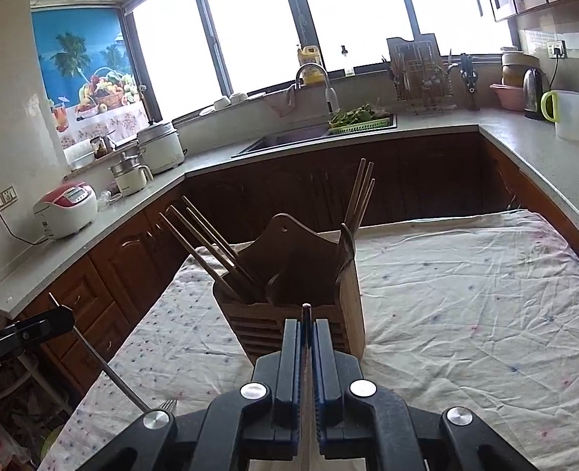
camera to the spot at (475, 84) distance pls Roughly 1287 millimeters.
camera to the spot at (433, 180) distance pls Roughly 1226 millimeters.
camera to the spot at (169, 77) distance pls Roughly 2122 millimeters.
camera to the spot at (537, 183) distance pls Roughly 560 millimeters.
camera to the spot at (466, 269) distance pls Roughly 442 millimeters.
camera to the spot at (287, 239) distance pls Roughly 350 millimeters.
